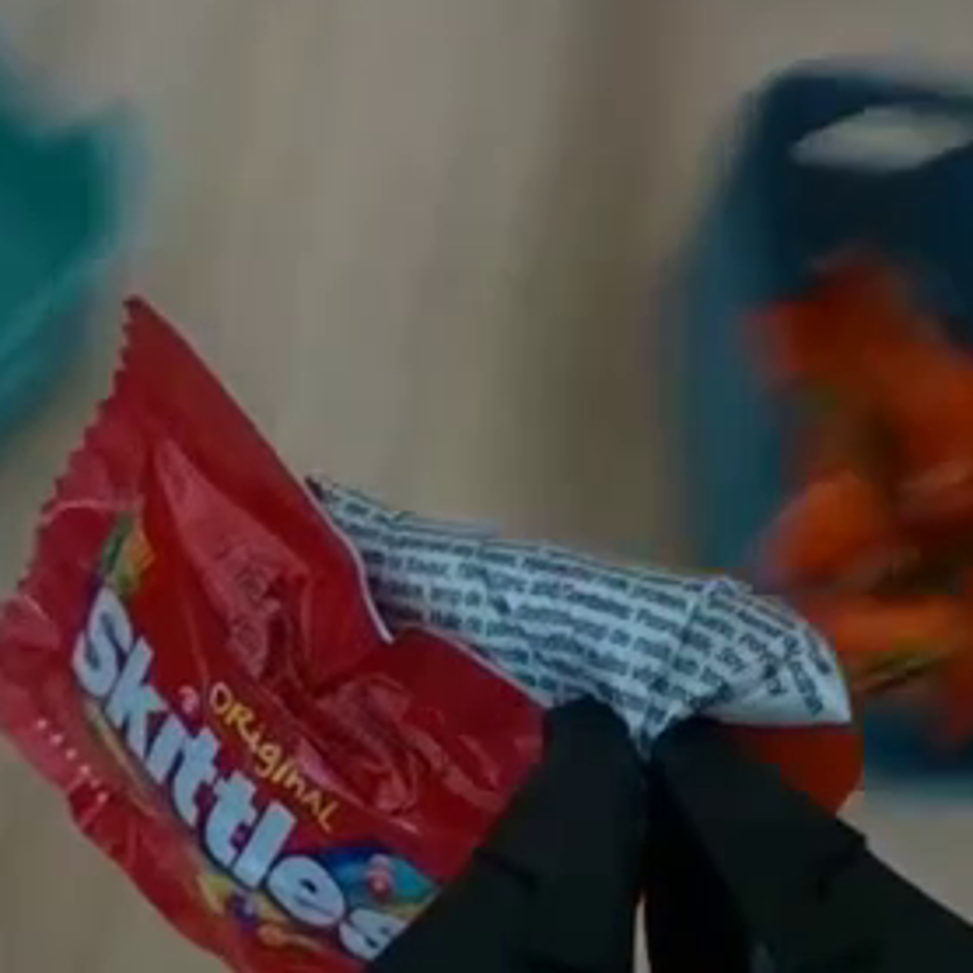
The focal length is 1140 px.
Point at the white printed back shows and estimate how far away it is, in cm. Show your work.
Pixel: (614, 666)
Edge pixels: (377, 587), (847, 700)
Apparent size = sqrt((847 - 377)^2 + (700 - 587)^2) = 483 px
Real size: about 4.7 cm
Depth = focal length * real size / apparent size = 1140 * 4.7 / 483 = 11.1 cm
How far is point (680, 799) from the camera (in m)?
0.08
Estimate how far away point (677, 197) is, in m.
0.29
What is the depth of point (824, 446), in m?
0.26
